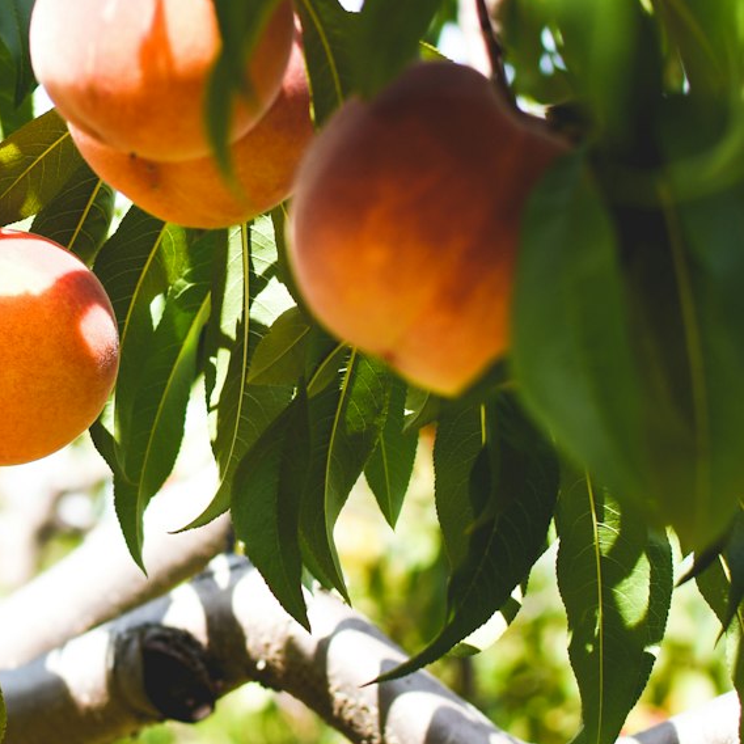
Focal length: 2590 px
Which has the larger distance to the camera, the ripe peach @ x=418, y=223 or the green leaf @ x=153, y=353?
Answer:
The green leaf
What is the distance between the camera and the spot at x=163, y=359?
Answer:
797 millimeters
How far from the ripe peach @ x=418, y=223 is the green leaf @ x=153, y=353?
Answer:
235 millimeters
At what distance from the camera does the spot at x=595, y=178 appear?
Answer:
546 millimeters
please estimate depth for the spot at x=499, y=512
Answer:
726 millimeters
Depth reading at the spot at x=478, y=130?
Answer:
576 millimeters
